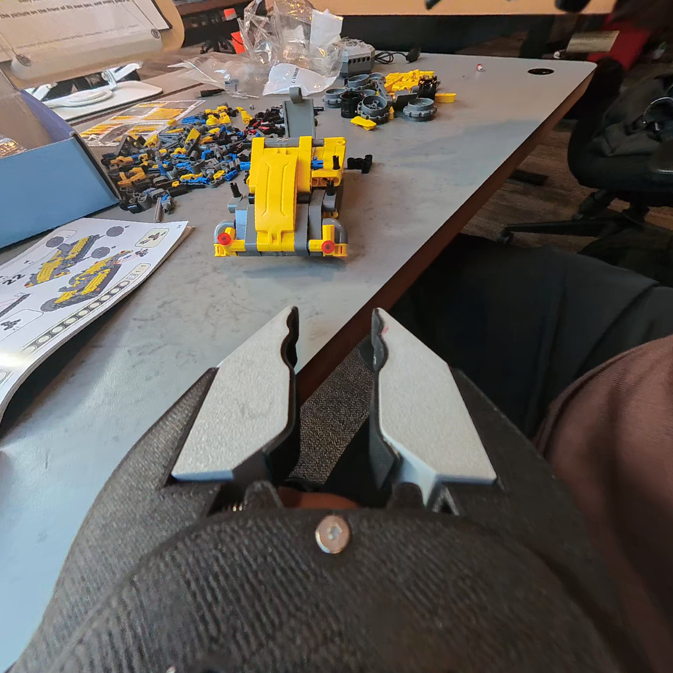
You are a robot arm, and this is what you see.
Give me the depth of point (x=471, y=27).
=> 51.8cm.
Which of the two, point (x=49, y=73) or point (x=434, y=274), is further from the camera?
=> Point (x=49, y=73).
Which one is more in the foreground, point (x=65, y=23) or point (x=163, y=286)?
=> Point (x=163, y=286).
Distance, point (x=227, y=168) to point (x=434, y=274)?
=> 24.5cm.
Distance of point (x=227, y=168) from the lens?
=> 28.8cm.
